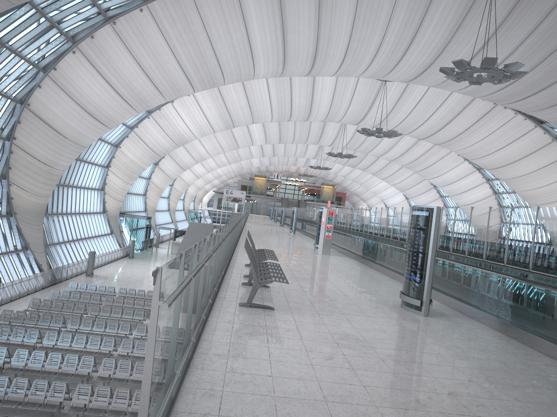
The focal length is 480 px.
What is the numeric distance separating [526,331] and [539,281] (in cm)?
245

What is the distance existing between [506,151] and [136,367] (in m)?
43.9

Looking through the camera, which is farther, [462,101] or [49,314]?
[462,101]

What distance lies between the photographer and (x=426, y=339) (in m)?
6.51

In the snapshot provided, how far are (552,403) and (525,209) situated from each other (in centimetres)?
651

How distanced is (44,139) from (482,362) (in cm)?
2894

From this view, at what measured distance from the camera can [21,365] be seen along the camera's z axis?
16.9 metres

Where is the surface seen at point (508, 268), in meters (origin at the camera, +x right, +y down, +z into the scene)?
(4.77, 1.25, 10.00)

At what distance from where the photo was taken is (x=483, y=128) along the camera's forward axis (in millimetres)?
46809

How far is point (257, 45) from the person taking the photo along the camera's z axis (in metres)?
28.7

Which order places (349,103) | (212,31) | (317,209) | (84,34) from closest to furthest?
(84,34) → (212,31) → (317,209) → (349,103)

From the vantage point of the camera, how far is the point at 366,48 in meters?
29.7

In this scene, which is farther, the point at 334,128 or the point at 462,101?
the point at 334,128

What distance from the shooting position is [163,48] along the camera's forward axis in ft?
89.3

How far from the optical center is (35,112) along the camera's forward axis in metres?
27.4

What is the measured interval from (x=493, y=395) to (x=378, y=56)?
28.7m

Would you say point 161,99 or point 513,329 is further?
point 161,99

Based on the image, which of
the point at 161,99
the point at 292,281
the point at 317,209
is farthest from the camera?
the point at 317,209

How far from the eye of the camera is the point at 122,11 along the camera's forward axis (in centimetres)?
2446

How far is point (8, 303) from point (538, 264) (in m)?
24.9

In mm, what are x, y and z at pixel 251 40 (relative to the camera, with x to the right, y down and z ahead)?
(-1604, -9830, 28166)

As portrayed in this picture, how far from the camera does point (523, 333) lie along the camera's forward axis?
6.96 meters

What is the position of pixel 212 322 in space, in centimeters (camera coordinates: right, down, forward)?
(-82, 142, 601)
